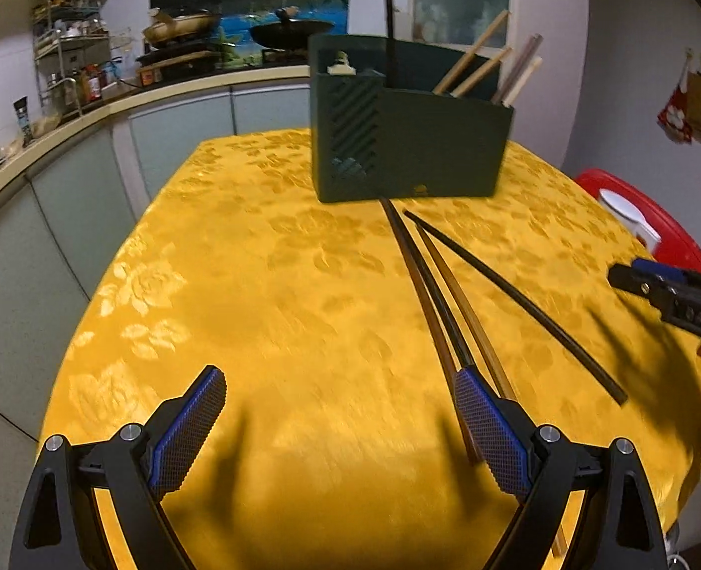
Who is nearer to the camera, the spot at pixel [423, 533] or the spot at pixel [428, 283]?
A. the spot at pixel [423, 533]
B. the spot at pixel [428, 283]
A
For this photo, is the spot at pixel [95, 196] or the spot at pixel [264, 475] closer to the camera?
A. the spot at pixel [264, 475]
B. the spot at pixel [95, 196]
A
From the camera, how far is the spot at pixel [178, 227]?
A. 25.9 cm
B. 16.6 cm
A
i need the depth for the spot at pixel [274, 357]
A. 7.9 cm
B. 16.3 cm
B
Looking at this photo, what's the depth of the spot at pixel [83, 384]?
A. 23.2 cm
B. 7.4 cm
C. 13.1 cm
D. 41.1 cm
C
